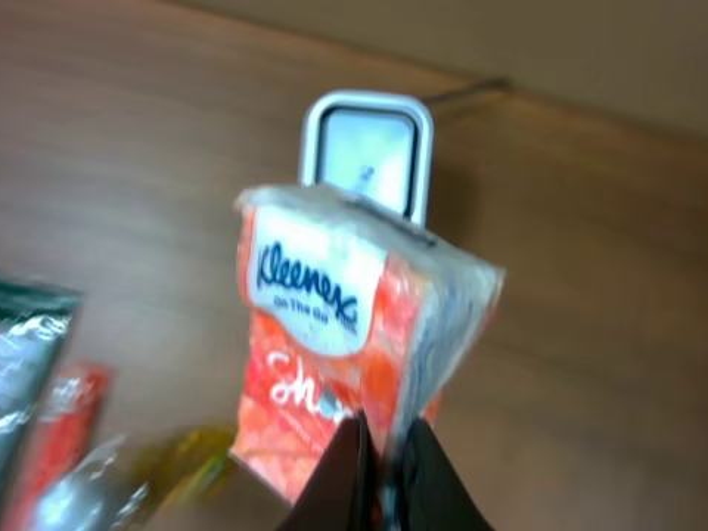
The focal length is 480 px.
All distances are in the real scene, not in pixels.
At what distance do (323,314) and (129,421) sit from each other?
348 millimetres

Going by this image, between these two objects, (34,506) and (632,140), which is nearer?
(34,506)

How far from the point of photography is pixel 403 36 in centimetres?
42.2

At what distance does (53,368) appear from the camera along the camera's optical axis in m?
0.400

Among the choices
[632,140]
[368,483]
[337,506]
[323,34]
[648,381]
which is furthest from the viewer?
[323,34]

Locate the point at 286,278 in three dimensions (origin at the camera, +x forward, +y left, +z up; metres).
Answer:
(0.113, 0.015, -0.003)

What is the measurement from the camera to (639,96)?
0.390 metres

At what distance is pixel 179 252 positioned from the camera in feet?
1.373

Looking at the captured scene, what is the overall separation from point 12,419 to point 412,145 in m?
0.369

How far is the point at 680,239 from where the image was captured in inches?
15.46

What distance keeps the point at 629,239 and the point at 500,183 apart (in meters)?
0.120

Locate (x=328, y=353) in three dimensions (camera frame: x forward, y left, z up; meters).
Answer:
(0.104, 0.005, -0.019)

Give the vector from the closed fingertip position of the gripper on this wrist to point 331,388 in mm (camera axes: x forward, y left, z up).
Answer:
(14, 11, 7)

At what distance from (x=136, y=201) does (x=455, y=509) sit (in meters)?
0.434

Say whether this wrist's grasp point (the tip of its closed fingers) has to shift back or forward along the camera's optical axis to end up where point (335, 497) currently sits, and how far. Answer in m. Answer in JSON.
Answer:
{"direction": "back", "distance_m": 0.032}

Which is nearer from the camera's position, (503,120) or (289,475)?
(289,475)

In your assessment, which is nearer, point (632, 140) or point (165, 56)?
point (632, 140)

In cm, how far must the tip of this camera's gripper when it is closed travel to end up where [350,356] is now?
1.8

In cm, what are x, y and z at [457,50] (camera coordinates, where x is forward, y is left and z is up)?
(41.4, -9.2, 18.9)

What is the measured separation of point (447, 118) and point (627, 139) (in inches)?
6.51

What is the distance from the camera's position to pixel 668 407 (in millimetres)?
361

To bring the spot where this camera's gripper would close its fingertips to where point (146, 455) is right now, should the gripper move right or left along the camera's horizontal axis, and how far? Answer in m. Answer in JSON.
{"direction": "left", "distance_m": 0.166}

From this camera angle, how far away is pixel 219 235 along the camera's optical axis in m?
0.420

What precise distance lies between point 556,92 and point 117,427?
467 millimetres

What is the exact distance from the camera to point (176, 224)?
0.425 m

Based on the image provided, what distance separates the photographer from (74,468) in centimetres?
37.7

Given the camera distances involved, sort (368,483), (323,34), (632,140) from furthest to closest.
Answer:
(323,34), (632,140), (368,483)
